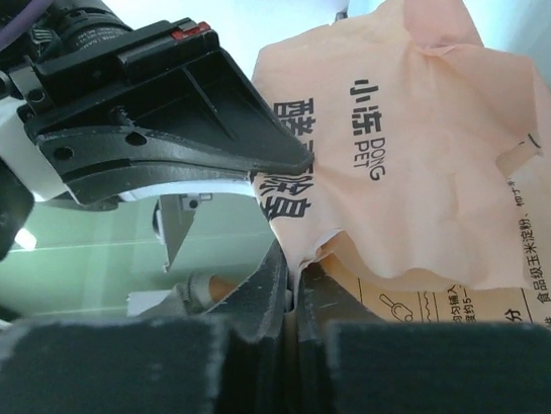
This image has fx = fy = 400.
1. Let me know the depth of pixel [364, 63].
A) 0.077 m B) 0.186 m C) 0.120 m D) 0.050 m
B)
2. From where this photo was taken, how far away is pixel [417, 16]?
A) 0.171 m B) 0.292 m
A)
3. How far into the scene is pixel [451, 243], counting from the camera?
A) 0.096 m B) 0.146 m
B)
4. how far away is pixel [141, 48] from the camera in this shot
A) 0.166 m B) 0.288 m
A)
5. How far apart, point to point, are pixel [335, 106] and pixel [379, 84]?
0.023 m
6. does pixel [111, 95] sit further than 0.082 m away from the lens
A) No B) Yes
B)
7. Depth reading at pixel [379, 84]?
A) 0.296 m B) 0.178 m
B)
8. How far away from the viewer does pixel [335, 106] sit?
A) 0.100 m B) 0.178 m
B)
